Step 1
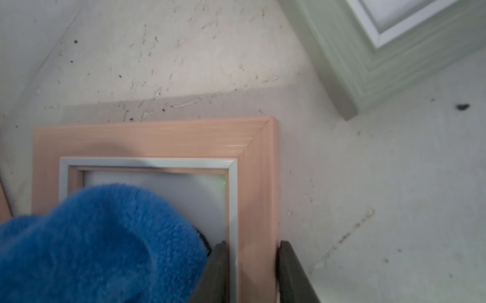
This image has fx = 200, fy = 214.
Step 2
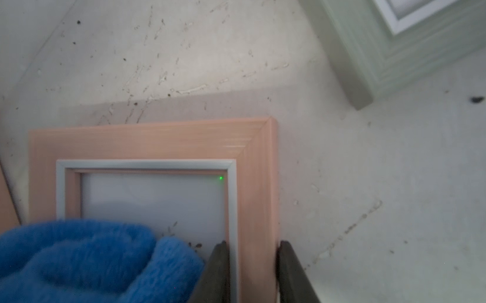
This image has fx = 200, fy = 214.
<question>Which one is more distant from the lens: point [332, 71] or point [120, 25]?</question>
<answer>point [120, 25]</answer>
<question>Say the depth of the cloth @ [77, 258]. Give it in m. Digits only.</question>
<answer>0.091</answer>
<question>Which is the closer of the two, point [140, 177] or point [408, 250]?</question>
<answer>point [408, 250]</answer>
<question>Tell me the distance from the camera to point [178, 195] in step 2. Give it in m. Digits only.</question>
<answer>0.105</answer>
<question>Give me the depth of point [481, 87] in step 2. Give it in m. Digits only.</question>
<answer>0.076</answer>
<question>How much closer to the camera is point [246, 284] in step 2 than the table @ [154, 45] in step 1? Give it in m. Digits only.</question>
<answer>0.037</answer>
